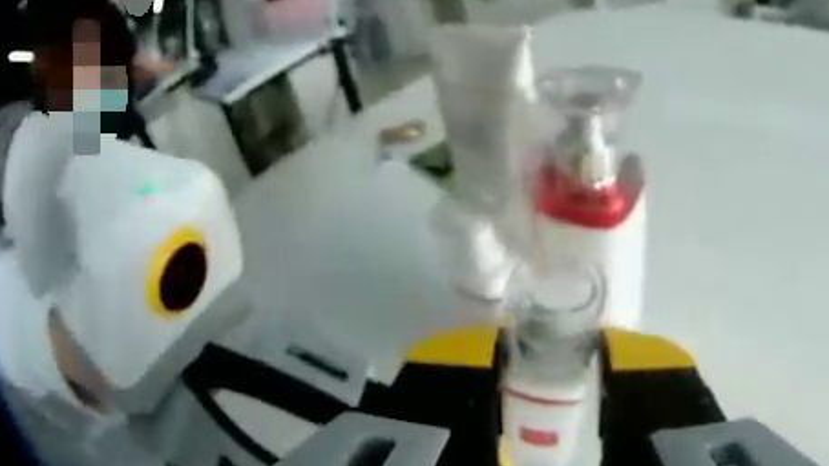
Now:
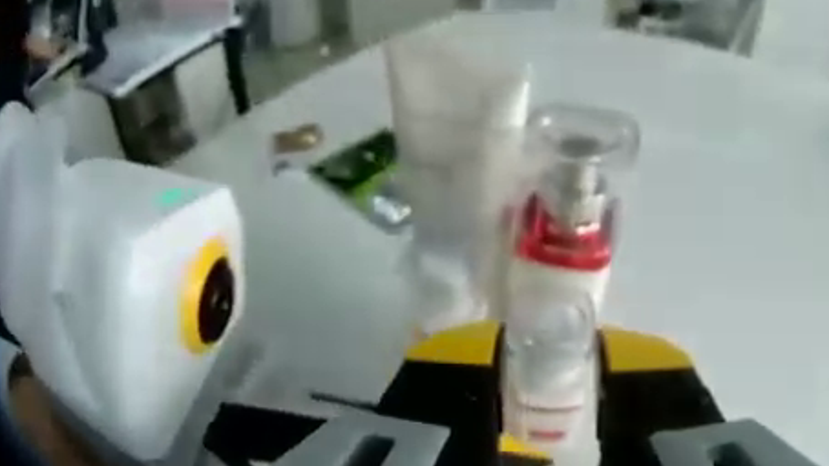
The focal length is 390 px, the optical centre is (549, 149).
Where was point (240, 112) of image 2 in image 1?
[353, 113]
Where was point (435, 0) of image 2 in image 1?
[548, 3]
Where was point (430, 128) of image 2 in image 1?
[456, 100]
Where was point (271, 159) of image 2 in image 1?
[376, 153]
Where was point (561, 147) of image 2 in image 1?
[569, 103]
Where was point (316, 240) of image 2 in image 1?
[407, 220]
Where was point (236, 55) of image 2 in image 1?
[346, 63]
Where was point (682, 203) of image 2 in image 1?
[771, 188]
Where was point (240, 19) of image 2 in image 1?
[344, 30]
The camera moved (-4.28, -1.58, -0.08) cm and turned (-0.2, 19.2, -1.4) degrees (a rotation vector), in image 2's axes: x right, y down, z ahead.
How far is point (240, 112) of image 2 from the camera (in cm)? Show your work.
Match in image 1: (353, 113)
Lens distortion: too large to triangulate
Depth: about 64.2 cm
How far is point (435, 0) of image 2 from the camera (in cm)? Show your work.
Match in image 1: (548, 3)
Lens distortion: too large to triangulate
Depth: about 248.3 cm
